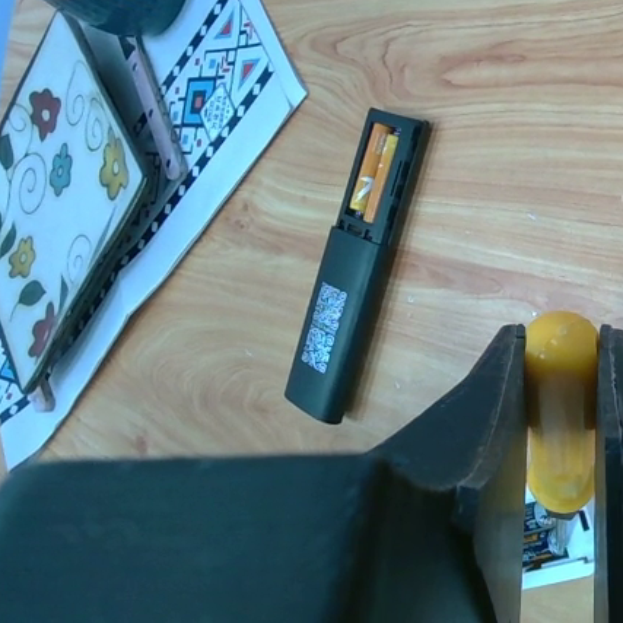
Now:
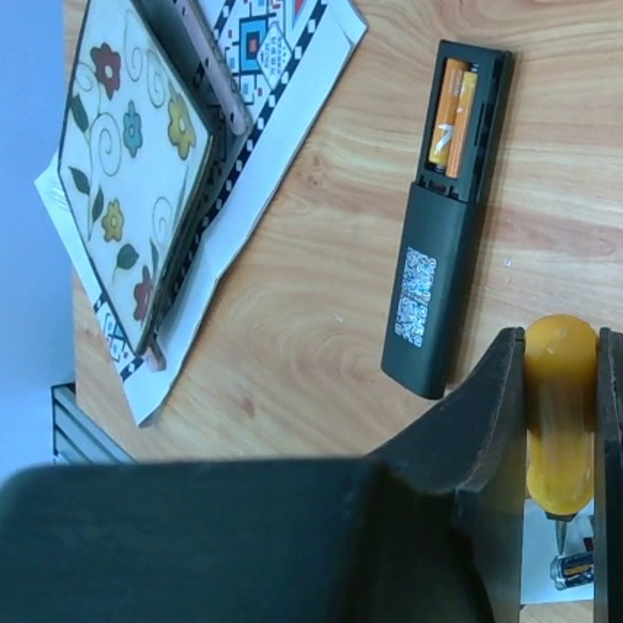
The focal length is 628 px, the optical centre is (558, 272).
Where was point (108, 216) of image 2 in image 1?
[18, 252]
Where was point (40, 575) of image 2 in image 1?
on the gripper
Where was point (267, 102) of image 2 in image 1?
[205, 152]
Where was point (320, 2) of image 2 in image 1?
[267, 69]
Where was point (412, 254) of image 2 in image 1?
[325, 288]
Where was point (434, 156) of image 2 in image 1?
[354, 204]
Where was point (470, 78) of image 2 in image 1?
[392, 139]
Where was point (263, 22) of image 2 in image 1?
[211, 82]
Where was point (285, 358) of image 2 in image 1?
[188, 393]
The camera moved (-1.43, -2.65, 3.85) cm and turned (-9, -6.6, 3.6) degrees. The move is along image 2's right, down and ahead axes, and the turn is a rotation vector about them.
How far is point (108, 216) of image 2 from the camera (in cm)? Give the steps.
Same point in image 1: (18, 252)
Lens distortion: too large to triangulate
Estimated depth ≈ 48.8 cm
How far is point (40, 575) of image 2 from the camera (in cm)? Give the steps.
Same point in image 1: it moves with the camera, so can't triangulate
Estimated depth ≈ 3.1 cm
